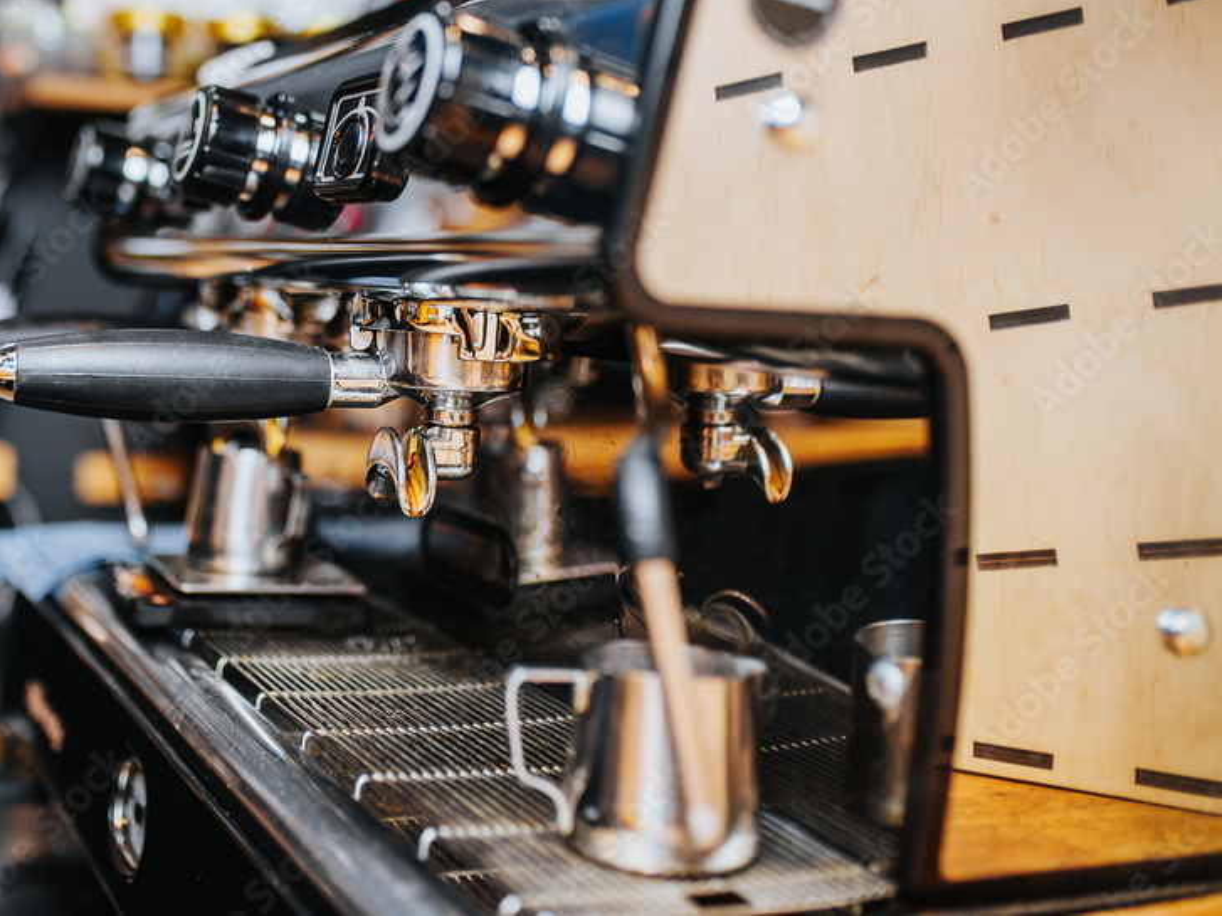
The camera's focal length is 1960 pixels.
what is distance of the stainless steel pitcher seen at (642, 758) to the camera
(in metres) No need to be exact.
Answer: approx. 0.87 m
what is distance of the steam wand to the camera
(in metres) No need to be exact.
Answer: approx. 0.81 m
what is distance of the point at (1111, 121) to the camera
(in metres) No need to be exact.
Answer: approx. 0.88 m
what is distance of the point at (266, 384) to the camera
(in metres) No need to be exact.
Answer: approx. 1.02 m
